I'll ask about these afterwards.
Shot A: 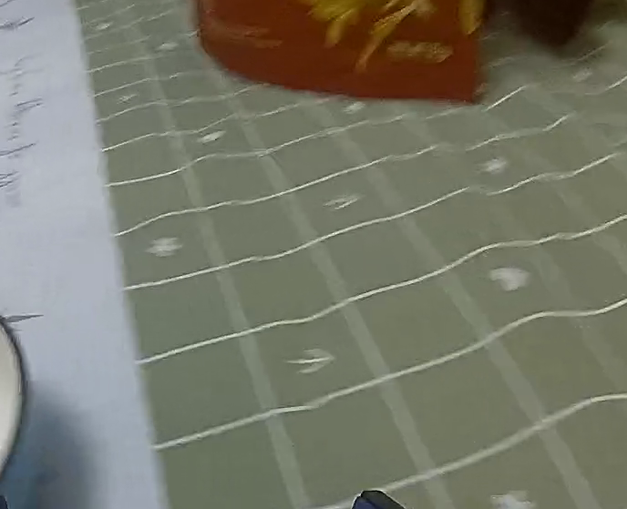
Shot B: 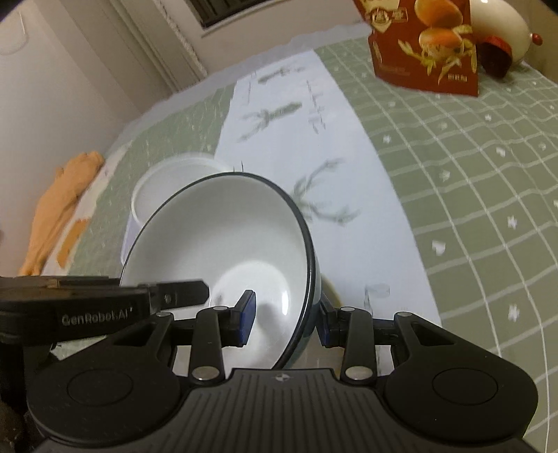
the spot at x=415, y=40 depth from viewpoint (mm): 331
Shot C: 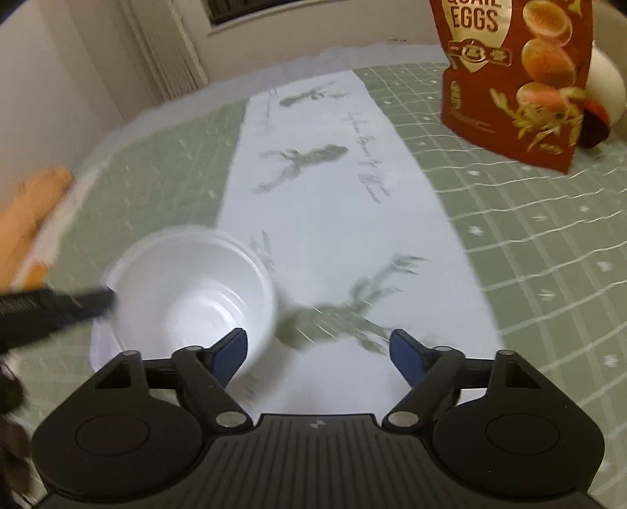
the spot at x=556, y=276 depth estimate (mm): 236
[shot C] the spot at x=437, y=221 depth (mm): 316
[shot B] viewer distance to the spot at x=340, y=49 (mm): 664
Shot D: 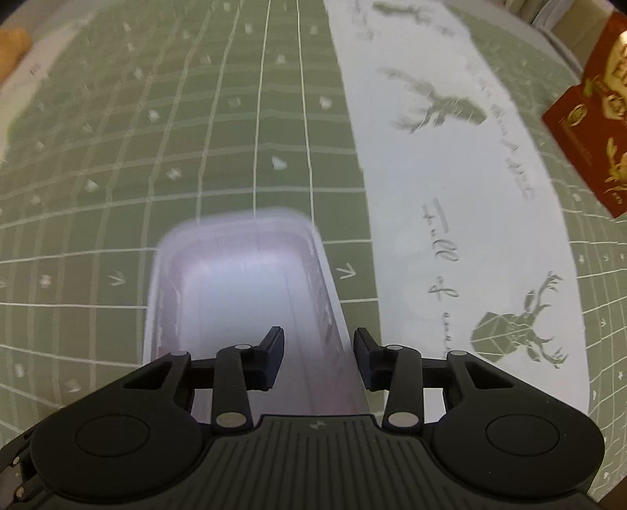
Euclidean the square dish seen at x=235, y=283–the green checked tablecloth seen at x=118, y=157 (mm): 207
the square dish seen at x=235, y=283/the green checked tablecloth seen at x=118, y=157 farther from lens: green checked tablecloth
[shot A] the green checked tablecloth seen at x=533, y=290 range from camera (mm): 309
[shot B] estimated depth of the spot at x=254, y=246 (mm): 173
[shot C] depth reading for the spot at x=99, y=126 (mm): 1188
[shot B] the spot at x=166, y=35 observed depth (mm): 1502
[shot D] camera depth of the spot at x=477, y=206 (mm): 280
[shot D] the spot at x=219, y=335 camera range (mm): 187
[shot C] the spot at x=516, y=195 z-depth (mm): 314
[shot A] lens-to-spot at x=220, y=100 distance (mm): 483
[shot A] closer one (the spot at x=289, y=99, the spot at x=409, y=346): spot at x=409, y=346
